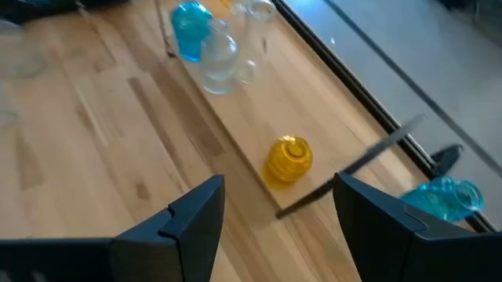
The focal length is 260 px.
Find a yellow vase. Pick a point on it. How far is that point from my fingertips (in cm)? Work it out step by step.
Where the fingertips would meet: pixel (280, 183), depth ≈ 10.9 cm
Yellow vase: pixel (288, 163), depth ≈ 33.2 cm
Forward = object depth − fingertip depth = 33.2 − 10.9 = 22.3 cm
Right of the fingertips ≈ 3.2 cm
Down from the fingertips ≈ 1.1 cm
Distance = √(forward² + right² + down²) = √(22.3² + 3.2² + 1.1²) = 22.6 cm
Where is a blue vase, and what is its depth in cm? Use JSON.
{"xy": [449, 199], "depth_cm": 37.0}
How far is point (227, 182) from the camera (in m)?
0.441
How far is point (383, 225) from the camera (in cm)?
7.1
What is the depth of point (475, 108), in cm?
184.3
